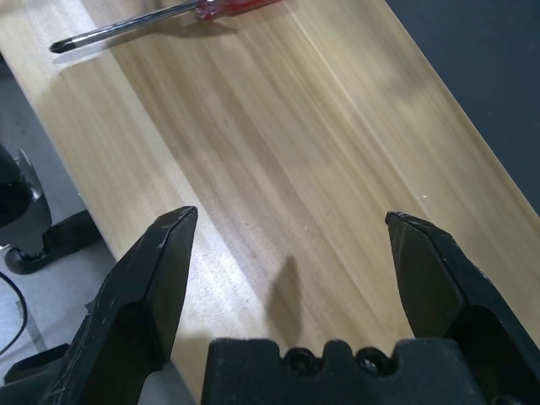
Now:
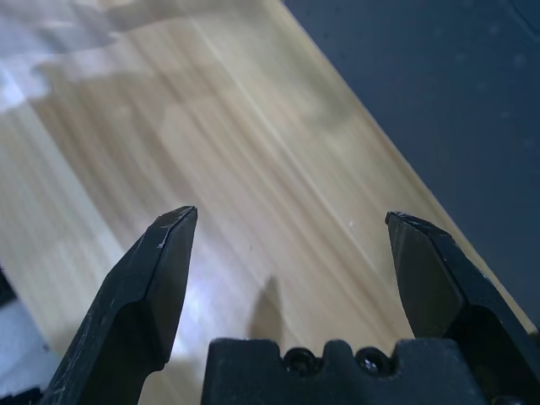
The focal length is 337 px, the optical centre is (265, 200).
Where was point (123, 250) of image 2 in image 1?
[203, 205]
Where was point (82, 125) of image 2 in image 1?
[161, 77]
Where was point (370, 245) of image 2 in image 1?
[444, 221]
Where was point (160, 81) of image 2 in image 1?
[237, 37]
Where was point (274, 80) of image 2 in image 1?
[349, 43]
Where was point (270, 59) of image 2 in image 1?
[345, 21]
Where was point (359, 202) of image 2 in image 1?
[433, 176]
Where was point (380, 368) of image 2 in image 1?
on the gripper
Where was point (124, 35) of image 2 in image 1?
out of view
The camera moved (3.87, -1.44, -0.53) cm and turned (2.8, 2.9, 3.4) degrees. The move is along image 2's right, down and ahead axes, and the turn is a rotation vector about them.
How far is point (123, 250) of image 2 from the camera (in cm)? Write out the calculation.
Same point in image 1: (203, 205)
Lens distortion: small
Corrected for the turn = (203, 205) rotated by (-2.8, -2.9, -3.4) degrees = (186, 226)
Parallax in x = 186 - 123 = 63 px
Pixels from centre = 186 - 265 = -79 px
Depth = (focal length * move right - pixels from centre * move ahead) / parallax = (337 * 3.87 - (-79) * (-0.53)) / 63 = (1304.19 - 41.87) / 63 = 1262.32 / 63 = 20.0 cm
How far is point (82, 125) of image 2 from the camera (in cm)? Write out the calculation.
Same point in image 1: (161, 77)
Lens distortion: small
Corrected for the turn = (161, 77) rotated by (-2.8, -2.9, -3.4) degrees = (137, 100)
Parallax in x = 137 - 82 = 55 px
Pixels from centre = 137 - 265 = -128 px
Depth = (focal length * move right - pixels from centre * move ahead) / parallax = (337 * 3.87 - (-128) * (-0.53)) / 55 = (1304.19 - 67.84) / 55 = 1236.35 / 55 = 22.5 cm
